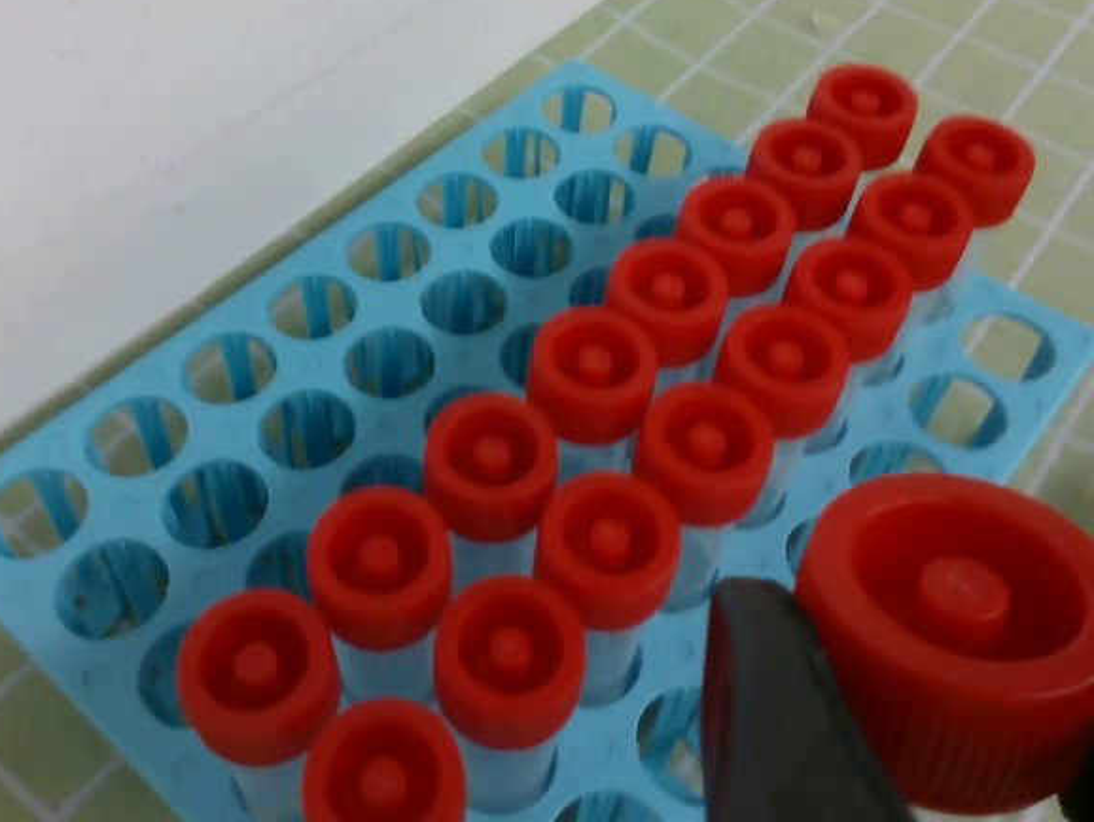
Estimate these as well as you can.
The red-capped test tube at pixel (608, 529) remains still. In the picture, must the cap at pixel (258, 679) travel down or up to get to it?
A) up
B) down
A) up
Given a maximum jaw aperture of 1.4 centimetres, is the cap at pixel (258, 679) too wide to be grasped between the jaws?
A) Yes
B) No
A) Yes
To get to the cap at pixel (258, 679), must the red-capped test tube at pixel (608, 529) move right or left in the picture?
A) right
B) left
B) left
